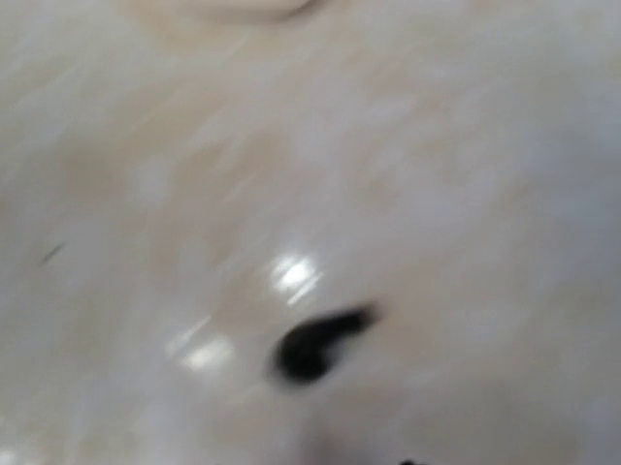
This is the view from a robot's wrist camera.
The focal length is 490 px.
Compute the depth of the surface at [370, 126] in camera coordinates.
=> Approx. 15.8cm
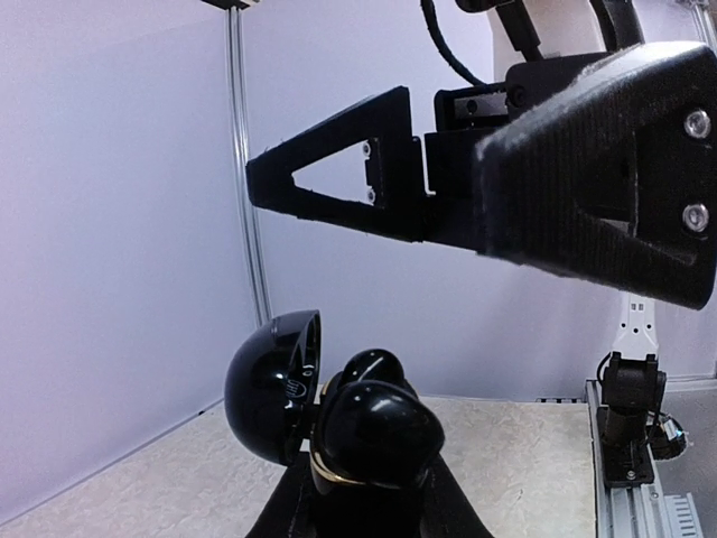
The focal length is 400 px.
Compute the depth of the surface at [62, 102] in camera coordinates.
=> Approx. 49.6cm
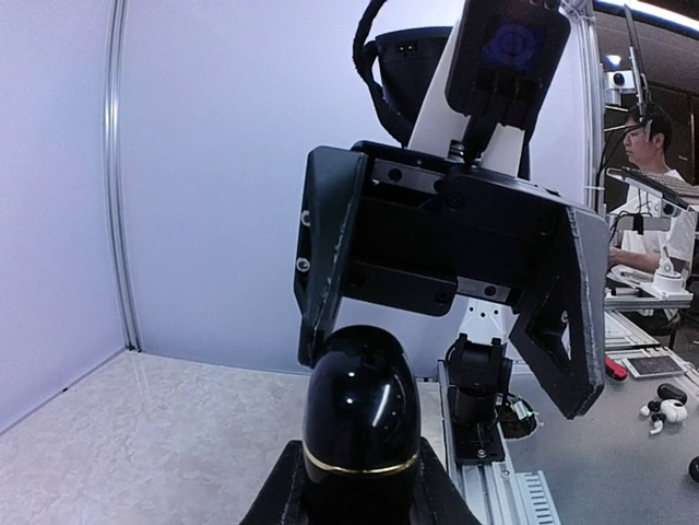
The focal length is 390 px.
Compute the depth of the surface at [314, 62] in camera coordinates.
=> Approx. 66.6cm
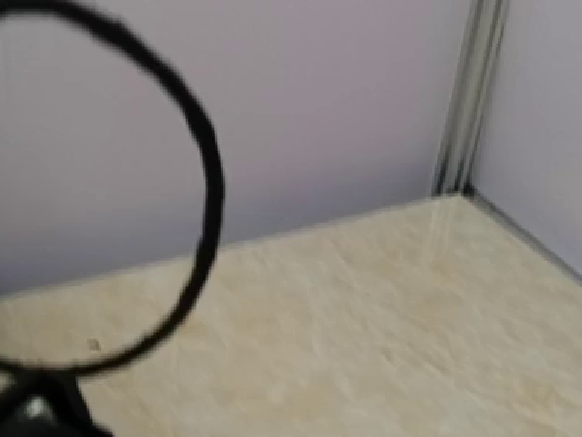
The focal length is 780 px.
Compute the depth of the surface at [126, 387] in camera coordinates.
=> Approx. 60.9cm
